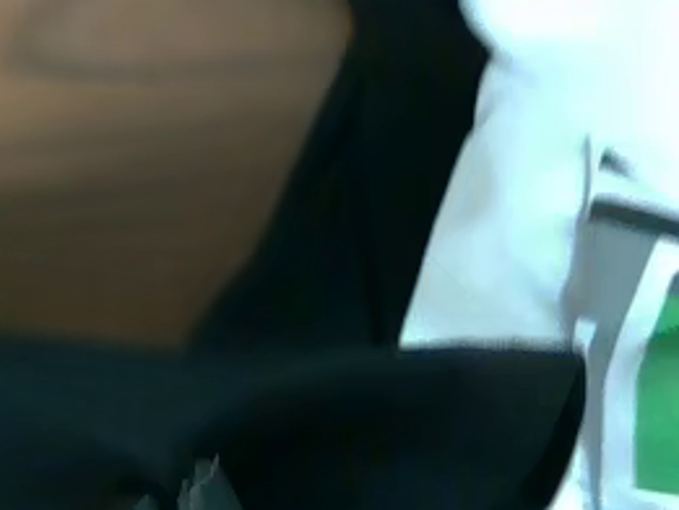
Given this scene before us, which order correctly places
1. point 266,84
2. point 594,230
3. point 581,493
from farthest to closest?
1. point 266,84
2. point 594,230
3. point 581,493

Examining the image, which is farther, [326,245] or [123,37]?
[123,37]

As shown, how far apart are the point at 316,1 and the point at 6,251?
12.6cm

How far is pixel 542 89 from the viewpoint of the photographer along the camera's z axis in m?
0.239

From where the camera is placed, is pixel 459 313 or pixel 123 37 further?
pixel 123 37

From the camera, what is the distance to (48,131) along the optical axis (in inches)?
10.22

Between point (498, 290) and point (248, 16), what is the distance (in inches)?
4.60

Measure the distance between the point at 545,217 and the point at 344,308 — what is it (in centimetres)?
5.7

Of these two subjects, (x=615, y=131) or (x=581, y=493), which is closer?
(x=581, y=493)

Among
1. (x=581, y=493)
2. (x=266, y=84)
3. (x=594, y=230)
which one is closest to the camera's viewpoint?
(x=581, y=493)

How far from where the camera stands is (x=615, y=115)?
9.21 inches

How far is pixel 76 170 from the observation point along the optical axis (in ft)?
0.842

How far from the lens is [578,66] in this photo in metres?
0.237

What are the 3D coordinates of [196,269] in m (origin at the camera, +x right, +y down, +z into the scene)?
(-0.043, 0.004, 0.249)

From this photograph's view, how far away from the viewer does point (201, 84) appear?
0.263m

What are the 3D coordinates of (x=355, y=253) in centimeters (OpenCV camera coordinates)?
(0.3, 0.0, 23.1)

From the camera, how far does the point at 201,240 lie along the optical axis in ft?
0.824

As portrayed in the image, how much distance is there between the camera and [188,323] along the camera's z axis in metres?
0.245

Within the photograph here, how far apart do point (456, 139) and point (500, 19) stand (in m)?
0.035

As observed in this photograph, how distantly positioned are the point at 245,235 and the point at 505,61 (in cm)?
8.7

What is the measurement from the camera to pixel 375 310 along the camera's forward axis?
8.88 inches

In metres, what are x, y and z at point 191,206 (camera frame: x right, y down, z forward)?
(-0.045, -0.015, 0.254)

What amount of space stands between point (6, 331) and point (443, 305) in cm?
12.8
